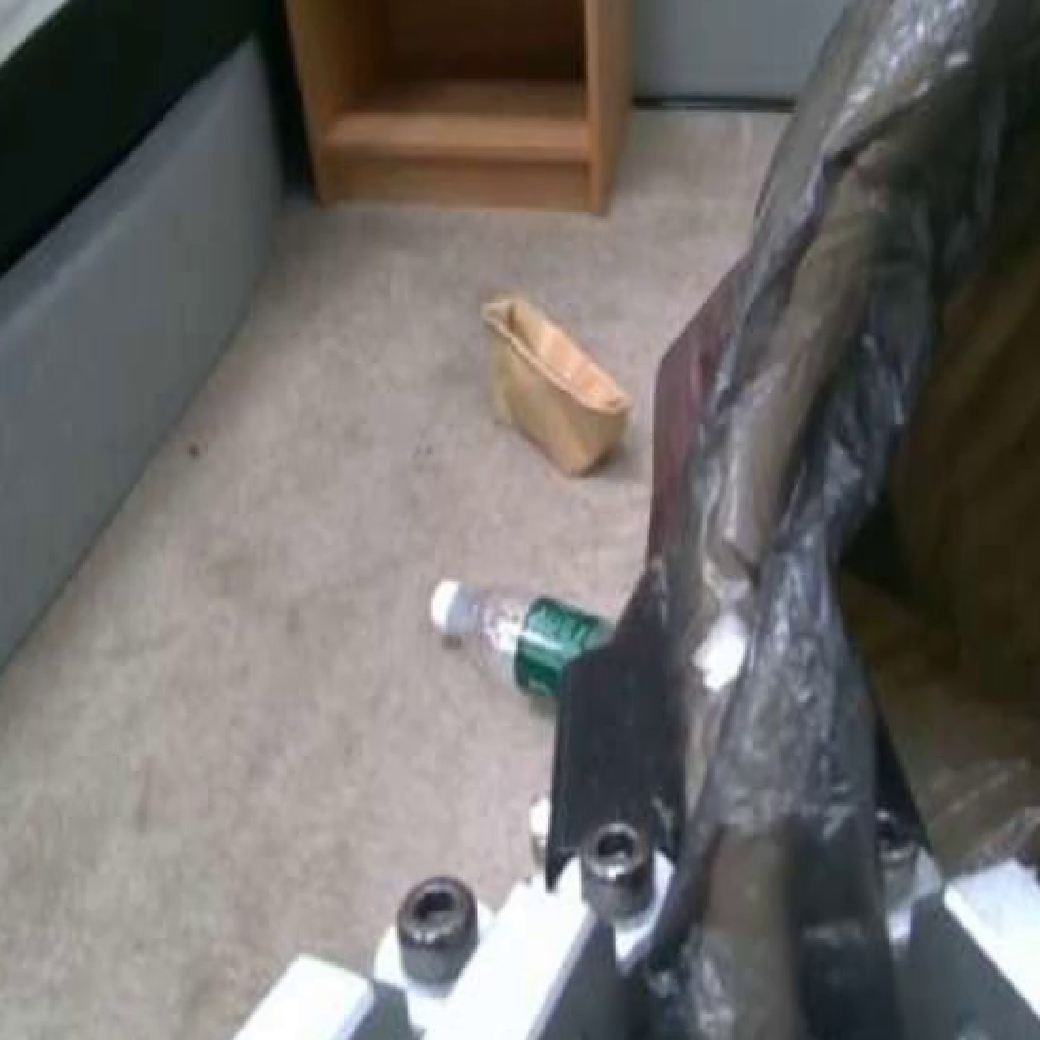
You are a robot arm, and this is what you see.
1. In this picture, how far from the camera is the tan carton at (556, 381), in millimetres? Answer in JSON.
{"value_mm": 854}
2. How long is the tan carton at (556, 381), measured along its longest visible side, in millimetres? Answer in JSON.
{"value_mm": 173}
